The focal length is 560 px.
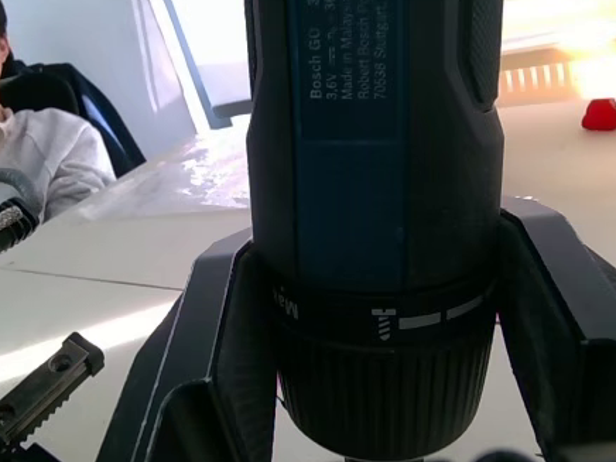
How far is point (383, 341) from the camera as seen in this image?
0.077 meters

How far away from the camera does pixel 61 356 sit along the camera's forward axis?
0.167 m

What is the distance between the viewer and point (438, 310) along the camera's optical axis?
76 millimetres

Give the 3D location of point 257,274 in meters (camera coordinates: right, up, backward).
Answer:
(-0.007, -0.007, -0.084)

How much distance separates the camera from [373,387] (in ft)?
0.268

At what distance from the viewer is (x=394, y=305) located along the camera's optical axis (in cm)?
7.5

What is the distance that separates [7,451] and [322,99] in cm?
13.2

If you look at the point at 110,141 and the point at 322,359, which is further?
the point at 110,141

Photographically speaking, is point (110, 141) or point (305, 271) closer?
point (305, 271)

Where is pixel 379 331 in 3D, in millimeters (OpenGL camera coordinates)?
(10, -14, -77)

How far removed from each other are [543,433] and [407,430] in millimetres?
22

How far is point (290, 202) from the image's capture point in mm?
74

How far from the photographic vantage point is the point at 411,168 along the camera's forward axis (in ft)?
0.223

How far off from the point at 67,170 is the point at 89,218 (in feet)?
1.097

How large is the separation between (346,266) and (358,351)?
1.3 cm

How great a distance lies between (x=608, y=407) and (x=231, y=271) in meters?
0.050

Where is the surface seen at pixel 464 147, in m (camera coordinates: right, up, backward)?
(0.020, 0.010, -0.068)

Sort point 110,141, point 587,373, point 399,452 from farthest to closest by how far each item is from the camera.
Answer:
point 110,141 → point 399,452 → point 587,373

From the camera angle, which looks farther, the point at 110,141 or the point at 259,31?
the point at 110,141

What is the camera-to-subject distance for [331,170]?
7.0 centimetres

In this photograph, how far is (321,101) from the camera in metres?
0.067

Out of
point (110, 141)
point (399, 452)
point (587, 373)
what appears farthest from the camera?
point (110, 141)
